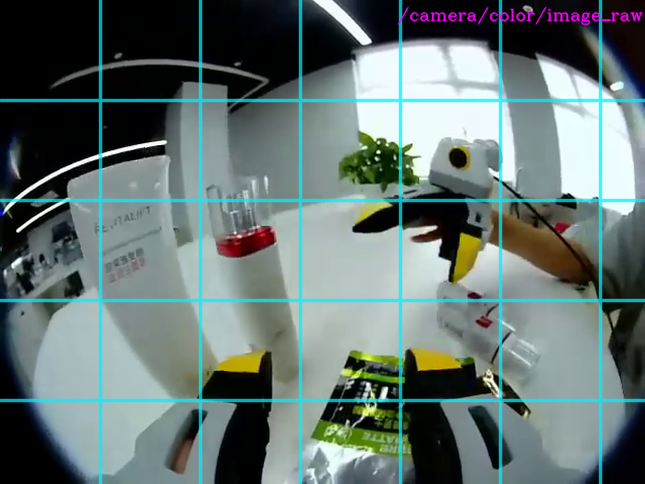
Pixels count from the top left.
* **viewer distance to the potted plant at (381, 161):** 832 mm
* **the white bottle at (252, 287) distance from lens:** 136 mm
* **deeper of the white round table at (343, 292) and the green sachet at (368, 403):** the white round table
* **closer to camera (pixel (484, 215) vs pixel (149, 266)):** pixel (149, 266)
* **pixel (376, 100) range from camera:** 2043 mm
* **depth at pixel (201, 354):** 100 mm
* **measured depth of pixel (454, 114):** 1680 mm
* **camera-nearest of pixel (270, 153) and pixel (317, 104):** pixel (317, 104)
